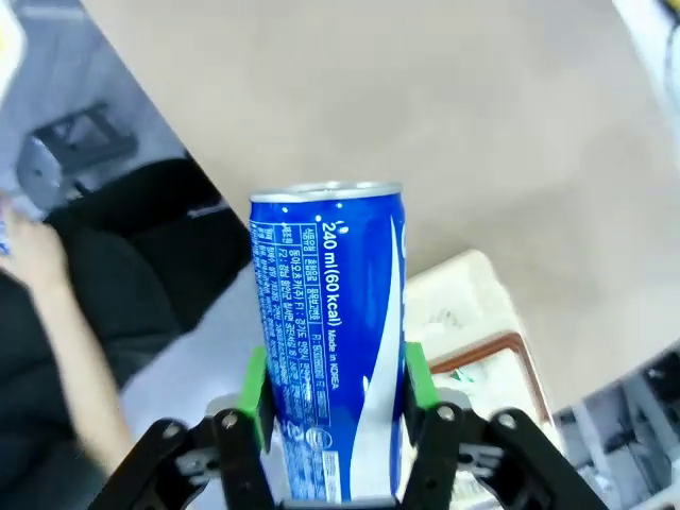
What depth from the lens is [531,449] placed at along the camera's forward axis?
8.4cm

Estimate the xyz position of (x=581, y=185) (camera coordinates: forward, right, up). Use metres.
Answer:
(0.430, 0.317, 0.099)

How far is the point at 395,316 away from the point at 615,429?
2325 millimetres

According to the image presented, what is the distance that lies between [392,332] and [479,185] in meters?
0.393

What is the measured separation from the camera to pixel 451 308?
20.75 inches

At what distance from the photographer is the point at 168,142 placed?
1361mm

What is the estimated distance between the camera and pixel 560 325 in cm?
51.7

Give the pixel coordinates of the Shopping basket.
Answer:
[468,319]

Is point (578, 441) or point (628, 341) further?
point (578, 441)

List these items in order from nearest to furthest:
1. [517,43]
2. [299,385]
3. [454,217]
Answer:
[299,385] < [517,43] < [454,217]

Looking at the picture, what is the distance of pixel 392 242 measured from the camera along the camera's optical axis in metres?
0.112

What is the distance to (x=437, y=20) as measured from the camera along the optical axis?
1.246 ft

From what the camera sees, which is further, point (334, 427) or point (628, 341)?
point (628, 341)

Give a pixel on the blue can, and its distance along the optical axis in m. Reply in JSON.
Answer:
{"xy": [329, 340], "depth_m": 0.113}

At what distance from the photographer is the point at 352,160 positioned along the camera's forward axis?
18.42 inches

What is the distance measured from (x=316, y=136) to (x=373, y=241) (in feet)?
1.263

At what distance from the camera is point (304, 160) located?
47.6 centimetres

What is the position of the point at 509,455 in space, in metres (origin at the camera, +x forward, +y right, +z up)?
(0.087, 0.045, -0.052)

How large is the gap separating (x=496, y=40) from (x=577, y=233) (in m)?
0.274
